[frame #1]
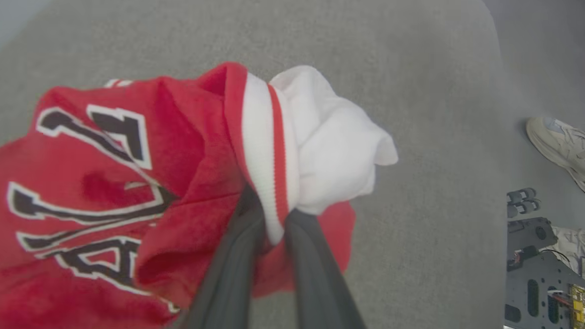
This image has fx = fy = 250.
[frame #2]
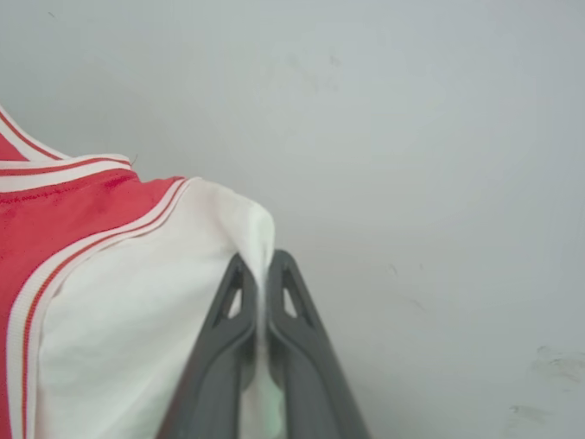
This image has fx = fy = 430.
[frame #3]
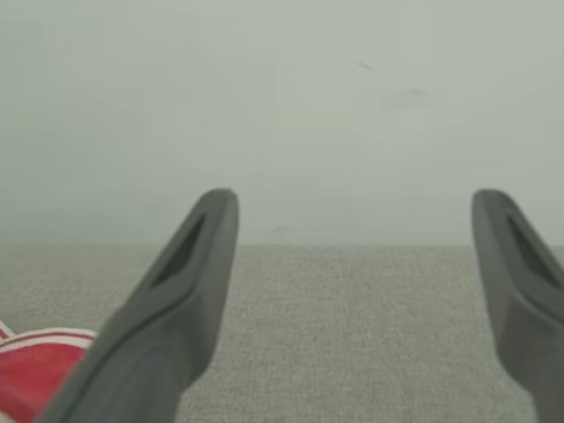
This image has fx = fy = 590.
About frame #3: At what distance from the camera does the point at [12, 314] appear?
Depth: 0.37 m.
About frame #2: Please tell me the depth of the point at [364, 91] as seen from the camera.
0.49 m.
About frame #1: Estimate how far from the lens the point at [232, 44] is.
0.21 m.
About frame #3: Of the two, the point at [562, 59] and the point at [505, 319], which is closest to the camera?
It looks like the point at [505, 319] is nearer.
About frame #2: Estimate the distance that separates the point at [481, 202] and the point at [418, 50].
Somewhere around 0.18 m.
